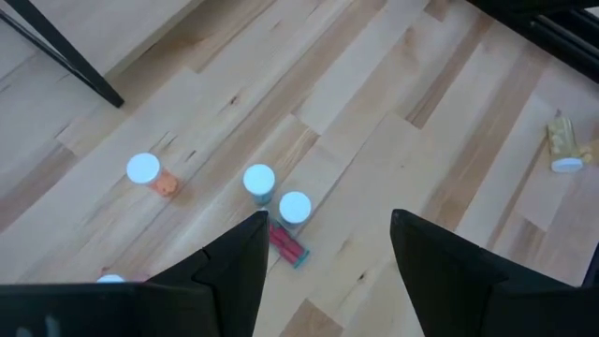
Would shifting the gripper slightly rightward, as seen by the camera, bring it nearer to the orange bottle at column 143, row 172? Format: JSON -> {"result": "no"}
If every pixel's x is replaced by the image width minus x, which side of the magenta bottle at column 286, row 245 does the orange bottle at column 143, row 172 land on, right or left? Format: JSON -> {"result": "right"}
